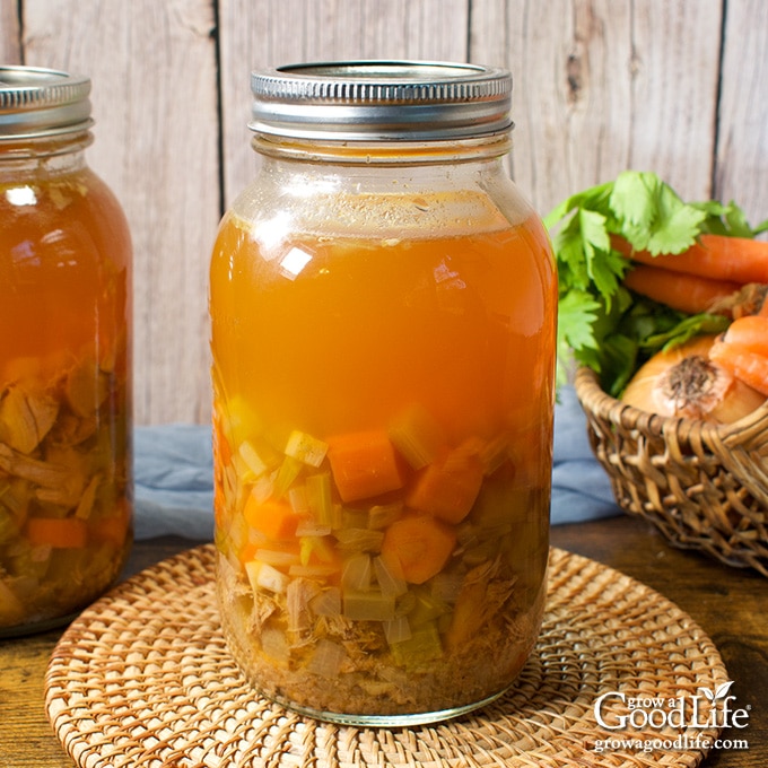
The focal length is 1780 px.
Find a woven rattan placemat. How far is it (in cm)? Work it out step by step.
Pixel: (215, 714)
Endpoints: (45, 686), (723, 680)
Apparent size = sqrt((723 - 45)^2 + (686 - 680)^2) = 678 px
Real size: about 19.9 cm
Depth = focal length * real size / apparent size = 1780 * 19.9 / 678 = 52.2 cm
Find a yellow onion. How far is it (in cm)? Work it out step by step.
Pixel: (690, 386)
Endpoints: (633, 377), (765, 398)
Apparent size = sqrt((765 - 633)^2 + (398 - 377)^2) = 134 px
Real size: about 4.6 cm
Depth = focal length * real size / apparent size = 1780 * 4.6 / 134 = 61.1 cm
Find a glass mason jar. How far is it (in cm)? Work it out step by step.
Pixel: (382, 396)
Endpoints: (382, 62), (382, 722)
Apparent size = 722 - 62 = 660 px
Real size: about 18.1 cm
Depth = focal length * real size / apparent size = 1780 * 18.1 / 660 = 48.8 cm
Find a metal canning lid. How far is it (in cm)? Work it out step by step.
Pixel: (381, 99)
Endpoints: (254, 102), (509, 99)
Apparent size = sqrt((509 - 254)^2 + (102 - 99)^2) = 255 px
Real size: about 6.7 cm
Depth = focal length * real size / apparent size = 1780 * 6.7 / 255 = 46.8 cm
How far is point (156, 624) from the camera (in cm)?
55.8
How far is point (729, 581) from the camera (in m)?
0.610
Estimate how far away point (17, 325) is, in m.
0.535
